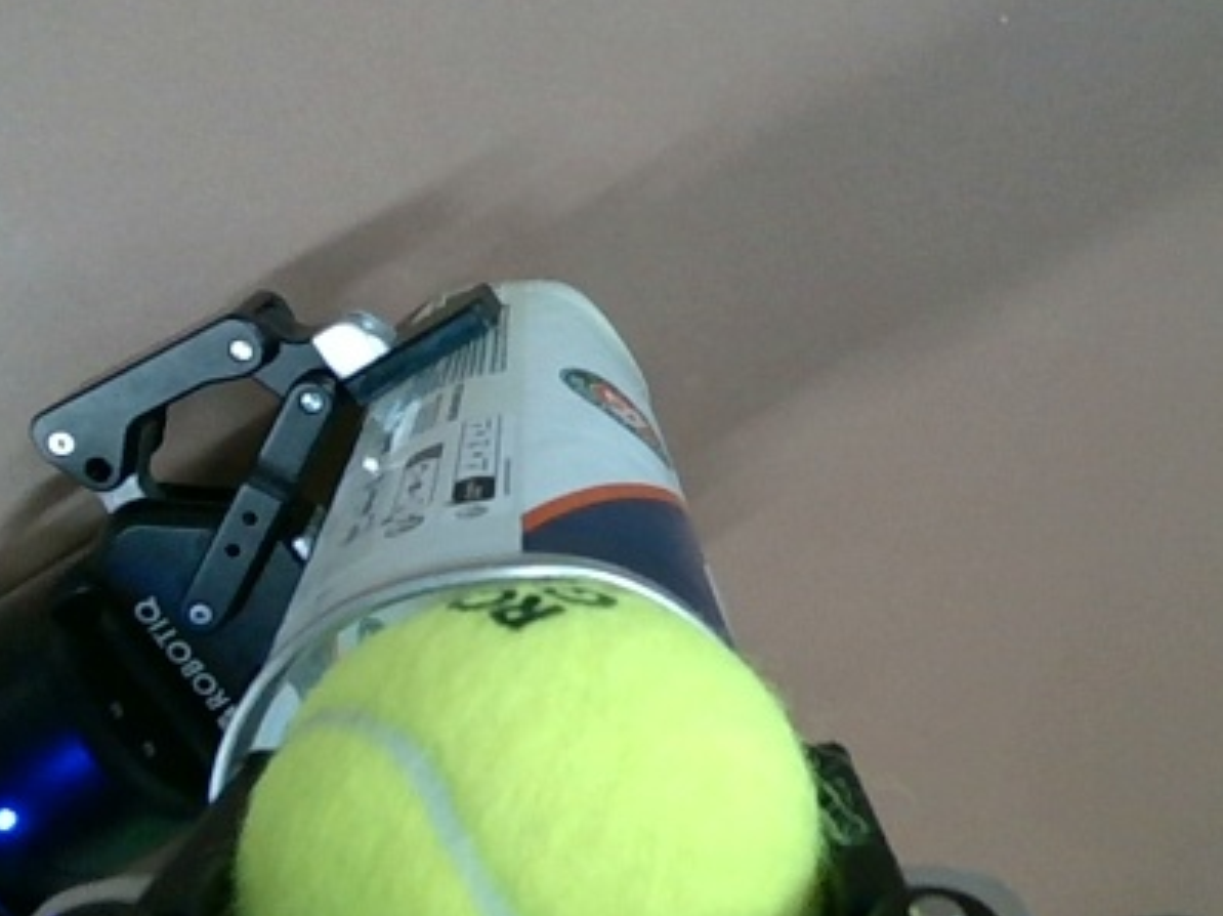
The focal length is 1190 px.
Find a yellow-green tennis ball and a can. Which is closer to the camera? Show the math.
Yellow-green tennis ball: pixel (533, 846), depth ≈ 10.6 cm
Can: pixel (517, 462), depth ≈ 18.9 cm
Depths: 10.6 < 18.9
Closer to the camera: yellow-green tennis ball
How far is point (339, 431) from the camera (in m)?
0.284
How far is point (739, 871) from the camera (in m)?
0.111
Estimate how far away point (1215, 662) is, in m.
0.412
